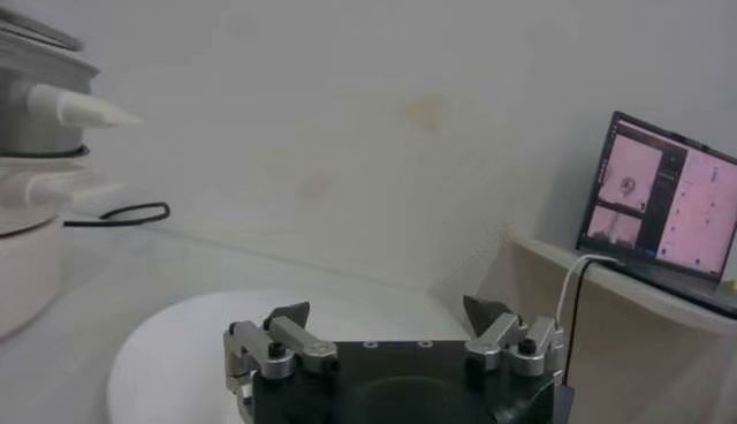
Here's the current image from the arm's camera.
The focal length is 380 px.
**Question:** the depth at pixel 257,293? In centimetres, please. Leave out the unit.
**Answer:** 44.1

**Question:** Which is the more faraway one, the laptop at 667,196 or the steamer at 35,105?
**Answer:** laptop

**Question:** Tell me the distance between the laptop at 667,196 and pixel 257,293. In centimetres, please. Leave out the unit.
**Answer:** 76.0

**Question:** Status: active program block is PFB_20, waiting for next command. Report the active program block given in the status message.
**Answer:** PFB_20

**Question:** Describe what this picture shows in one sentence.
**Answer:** A robot gripper faces a pale wall above a round white surface, with stacked cookware with white handles on the left and an open laptop on a ledge on the right.

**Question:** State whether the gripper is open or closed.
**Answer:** Open

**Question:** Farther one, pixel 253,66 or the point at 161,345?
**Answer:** pixel 253,66

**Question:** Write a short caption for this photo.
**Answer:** Gripper between cookware and a laptop

